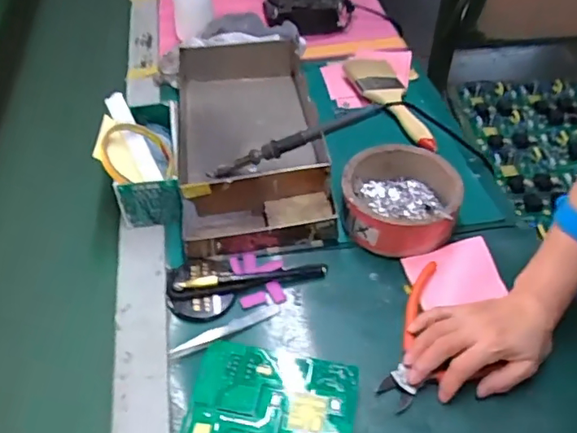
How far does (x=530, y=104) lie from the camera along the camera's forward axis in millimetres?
1230

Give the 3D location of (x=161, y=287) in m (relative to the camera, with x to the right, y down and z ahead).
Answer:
(-0.129, 0.072, 0.544)

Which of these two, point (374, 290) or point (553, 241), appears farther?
point (374, 290)

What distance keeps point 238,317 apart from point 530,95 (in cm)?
103.5

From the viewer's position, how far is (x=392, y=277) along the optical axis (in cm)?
55.2

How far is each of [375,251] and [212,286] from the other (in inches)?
6.83

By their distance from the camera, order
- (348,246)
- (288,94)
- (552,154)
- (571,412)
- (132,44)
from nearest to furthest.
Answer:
(571,412) → (348,246) → (288,94) → (132,44) → (552,154)

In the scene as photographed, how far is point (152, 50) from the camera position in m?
0.858

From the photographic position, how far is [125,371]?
0.480 m

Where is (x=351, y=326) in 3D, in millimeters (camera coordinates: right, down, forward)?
(60, 105, 515)

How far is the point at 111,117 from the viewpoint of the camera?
605 millimetres

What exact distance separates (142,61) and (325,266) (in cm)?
48.9

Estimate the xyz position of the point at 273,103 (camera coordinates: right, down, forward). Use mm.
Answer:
(-21, -157, 743)

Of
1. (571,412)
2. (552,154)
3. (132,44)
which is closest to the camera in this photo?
(571,412)

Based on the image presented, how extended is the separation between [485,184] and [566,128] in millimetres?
629

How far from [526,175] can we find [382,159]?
0.581 meters

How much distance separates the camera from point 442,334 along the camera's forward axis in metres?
0.471

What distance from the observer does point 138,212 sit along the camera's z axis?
0.579 meters

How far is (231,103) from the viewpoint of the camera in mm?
745

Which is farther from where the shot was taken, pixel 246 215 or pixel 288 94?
pixel 288 94

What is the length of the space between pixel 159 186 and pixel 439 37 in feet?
3.044

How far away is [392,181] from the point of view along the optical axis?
24.96 inches

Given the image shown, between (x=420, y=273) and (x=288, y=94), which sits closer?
(x=420, y=273)
